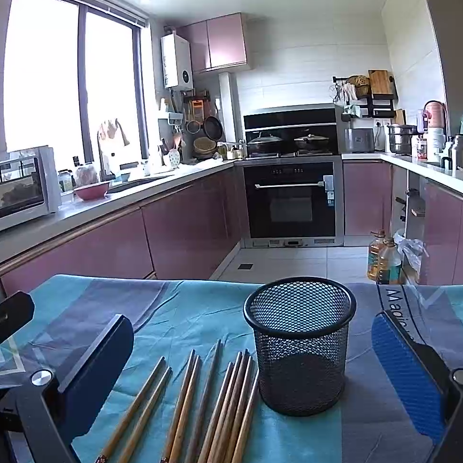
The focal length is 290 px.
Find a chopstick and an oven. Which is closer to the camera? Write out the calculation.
Chopstick: pixel (125, 421), depth ≈ 21.2 cm
Oven: pixel (295, 203), depth ≈ 245.5 cm
Comparison: 21.2 < 245.5
Closer: chopstick
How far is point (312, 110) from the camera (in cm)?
255.8
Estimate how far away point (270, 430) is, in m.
0.208
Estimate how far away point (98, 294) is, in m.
0.451
